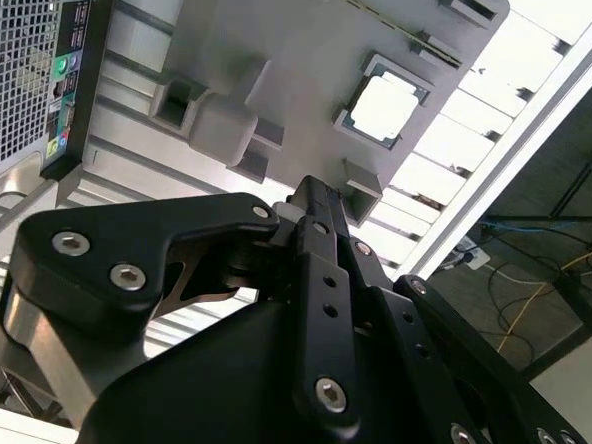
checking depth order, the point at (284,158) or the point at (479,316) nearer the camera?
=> The point at (284,158).
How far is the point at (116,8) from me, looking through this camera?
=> About 0.298m.
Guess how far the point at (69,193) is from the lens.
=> About 0.349m.
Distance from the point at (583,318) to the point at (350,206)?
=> About 1.284m.
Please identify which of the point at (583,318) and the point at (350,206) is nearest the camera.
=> The point at (350,206).
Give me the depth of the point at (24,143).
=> About 0.275m.
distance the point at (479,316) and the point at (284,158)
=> About 1.511m.
